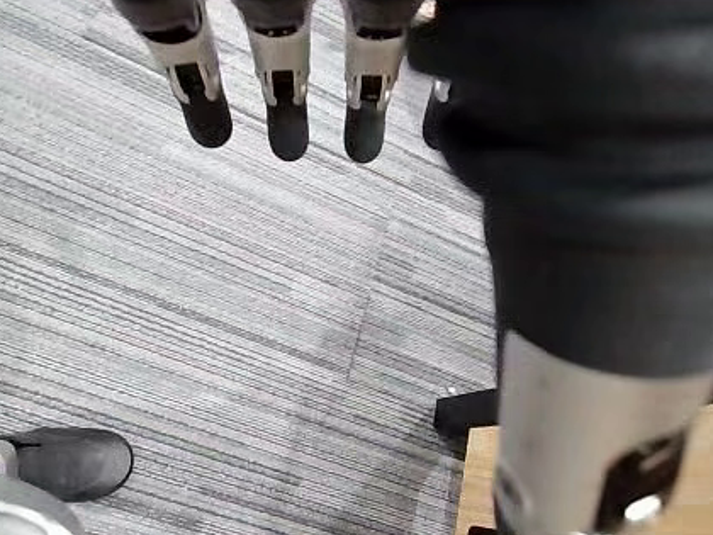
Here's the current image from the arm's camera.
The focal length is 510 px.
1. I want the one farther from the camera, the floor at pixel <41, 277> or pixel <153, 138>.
pixel <153, 138>
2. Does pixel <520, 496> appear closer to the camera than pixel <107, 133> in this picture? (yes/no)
yes
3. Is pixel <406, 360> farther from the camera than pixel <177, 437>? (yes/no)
yes
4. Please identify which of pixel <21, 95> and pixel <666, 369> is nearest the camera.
pixel <666, 369>
